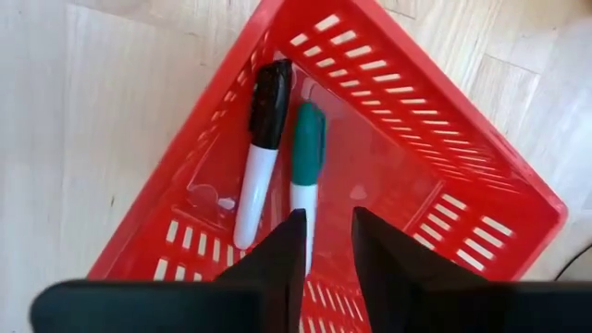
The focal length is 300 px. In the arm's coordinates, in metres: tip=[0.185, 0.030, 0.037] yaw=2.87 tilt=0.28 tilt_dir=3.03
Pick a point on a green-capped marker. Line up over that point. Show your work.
Green-capped marker: pixel (304, 176)
Going straight down, the gripper lands at: (300, 185)
Error right in the picture ≈ 0.002 m
Error up in the picture ≈ 0.005 m
Picture right, in the arm's axes = (cos(yaw), sin(yaw)) = (cos(2.87), sin(2.87)) = (-0.963, 0.268)
Picture up, in the arm's axes = (-sin(yaw), cos(yaw)) = (-0.268, -0.963)
Move = error right × picture right + error up × picture up = 0.002 × (-0.963, 0.268) + 0.005 × (-0.268, -0.963) = (-0.003, -0.004) m
Goal = tip + move = (0.185, 0.030) + (-0.003, -0.004) = (0.182, 0.026) m
Length of the move = √((-0.003)² + (-0.004)²) = 0.005 m
Lined up before the move (within 0.02 m)? 0.005 < 0.02, so yes
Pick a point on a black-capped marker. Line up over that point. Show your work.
Black-capped marker: pixel (261, 153)
Going straight down, the gripper lands at: (300, 185)
Error right in the picture ≈ -0.018 m
Error up in the picture ≈ 0.017 m
Picture right, in the arm's axes = (cos(yaw), sin(yaw)) = (cos(2.87), sin(2.87)) = (-0.963, 0.268)
Picture up, in the arm's axes = (-sin(yaw), cos(yaw)) = (-0.268, -0.963)
Move = error right × picture right + error up × picture up = -0.018 × (-0.963, 0.268) + 0.017 × (-0.268, -0.963) = (0.013, -0.021) m
Goal = tip + move = (0.185, 0.030) + (0.013, -0.021) = (0.198, 0.009) m
Length of the move = √(0.013² + (-0.021)²) = 0.025 m
Lined up before the move (within 0.02 m)? 0.025 ≥ 0.02, so no
